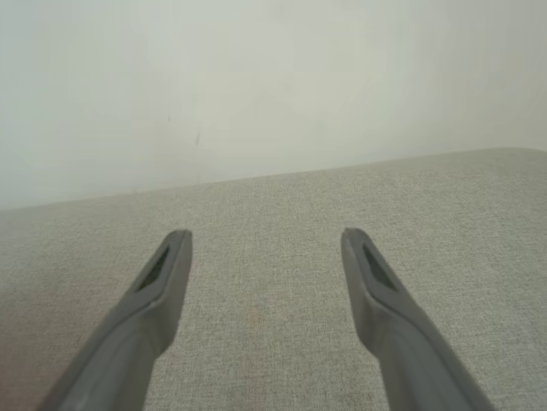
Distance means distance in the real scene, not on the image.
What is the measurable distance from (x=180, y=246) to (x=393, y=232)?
216 mm

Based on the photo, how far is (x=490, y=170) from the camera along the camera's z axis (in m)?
0.352

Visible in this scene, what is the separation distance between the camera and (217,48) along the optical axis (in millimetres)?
465

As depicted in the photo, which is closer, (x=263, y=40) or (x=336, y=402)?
(x=336, y=402)

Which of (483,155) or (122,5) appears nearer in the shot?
(483,155)

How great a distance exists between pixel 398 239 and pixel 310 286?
7.9 cm

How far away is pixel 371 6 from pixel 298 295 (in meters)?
0.373

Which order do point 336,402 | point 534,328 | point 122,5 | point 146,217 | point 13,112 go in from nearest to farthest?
point 336,402
point 534,328
point 146,217
point 122,5
point 13,112

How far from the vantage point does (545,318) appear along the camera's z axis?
202mm

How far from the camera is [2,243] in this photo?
336mm

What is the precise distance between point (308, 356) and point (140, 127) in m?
0.420

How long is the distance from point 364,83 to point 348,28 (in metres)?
0.072

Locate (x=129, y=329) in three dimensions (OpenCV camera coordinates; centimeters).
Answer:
(-2.8, 2.4, 7.3)

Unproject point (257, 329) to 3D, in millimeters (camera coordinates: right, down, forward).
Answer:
(-9, 71, 216)

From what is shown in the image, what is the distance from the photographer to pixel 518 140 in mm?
528

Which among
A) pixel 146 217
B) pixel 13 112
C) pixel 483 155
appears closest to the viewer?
pixel 146 217

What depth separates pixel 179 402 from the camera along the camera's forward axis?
18.6 centimetres

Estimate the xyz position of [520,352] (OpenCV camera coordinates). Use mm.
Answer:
(125, 75, 187)

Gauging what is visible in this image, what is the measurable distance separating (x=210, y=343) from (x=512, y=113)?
20.22 inches

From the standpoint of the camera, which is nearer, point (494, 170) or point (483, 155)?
point (494, 170)

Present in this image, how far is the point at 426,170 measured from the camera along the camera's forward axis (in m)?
0.370

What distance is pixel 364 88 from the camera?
1.614ft

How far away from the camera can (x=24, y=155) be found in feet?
1.752
